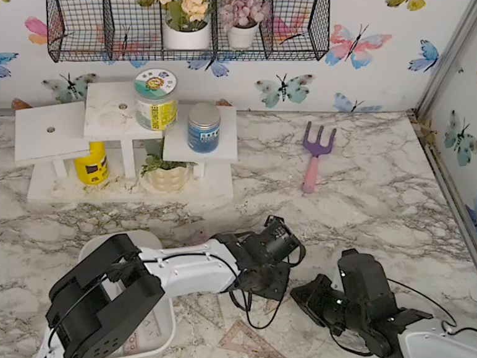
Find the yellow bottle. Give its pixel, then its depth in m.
(92, 169), 1.016 m
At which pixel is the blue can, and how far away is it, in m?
(204, 119), 0.898 m
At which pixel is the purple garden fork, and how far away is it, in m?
(317, 148), 1.164 m
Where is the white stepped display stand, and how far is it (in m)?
(93, 147), 0.979 m
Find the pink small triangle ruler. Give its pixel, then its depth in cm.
(265, 349), 85.6 cm
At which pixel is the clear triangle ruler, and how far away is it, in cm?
(209, 305), 90.8 cm
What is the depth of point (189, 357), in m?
0.84
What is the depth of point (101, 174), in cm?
104.3
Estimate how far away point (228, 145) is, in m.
0.96
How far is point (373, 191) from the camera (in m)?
1.08
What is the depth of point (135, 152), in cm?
102.1
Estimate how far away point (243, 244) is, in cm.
75.7
